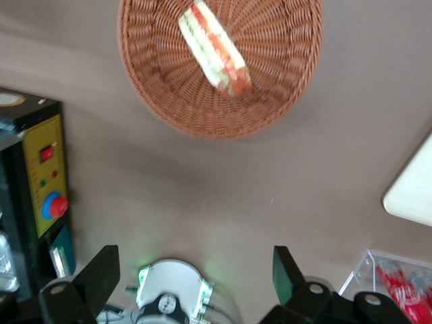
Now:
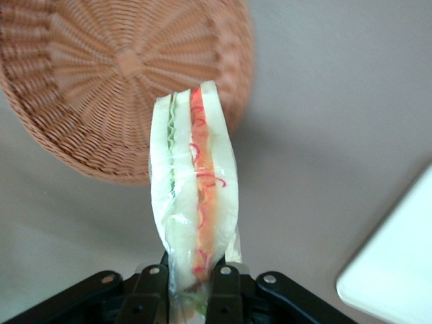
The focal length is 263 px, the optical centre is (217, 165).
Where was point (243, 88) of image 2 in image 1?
[316, 54]
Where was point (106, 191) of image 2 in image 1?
[197, 150]
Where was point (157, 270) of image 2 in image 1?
on the gripper
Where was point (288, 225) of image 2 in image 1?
[344, 158]
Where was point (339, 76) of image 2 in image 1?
[385, 33]
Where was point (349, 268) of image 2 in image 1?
[393, 186]
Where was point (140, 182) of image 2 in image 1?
[236, 137]
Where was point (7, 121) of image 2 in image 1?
[116, 105]
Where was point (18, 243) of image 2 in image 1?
[126, 202]
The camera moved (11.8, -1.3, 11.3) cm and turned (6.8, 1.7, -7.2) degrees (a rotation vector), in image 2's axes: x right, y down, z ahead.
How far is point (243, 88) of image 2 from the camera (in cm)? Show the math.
In image 1: (316, 54)
Lens distortion: small
With the camera's turn undone = (316, 54) rotated by (-6.8, -1.7, 7.2) degrees = (314, 102)
Disparity in x = 314 - 243 = 71 px
Pixels from centre = 314 - 217 = 97 px
Depth = (focal length · move right - pixels from centre · move ahead) / disparity = (263 · 11.8 - 97 · 11.3) / 71 = (3103.4 - 1096.1) / 71 = 2007.3 / 71 = 28.3 cm
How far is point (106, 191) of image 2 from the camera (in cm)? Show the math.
In image 1: (197, 150)
Lens distortion: small
With the camera's turn undone = (197, 150) rotated by (-6.8, -1.7, 7.2) degrees = (189, 178)
Disparity in x = 189 - 106 = 83 px
Pixels from centre = 189 - 217 = -28 px
Depth = (focal length · move right - pixels from centre · move ahead) / disparity = (263 · 11.8 - (-28) · 11.3) / 83 = (3103.4 - (-316.4)) / 83 = 3419.8 / 83 = 41.2 cm
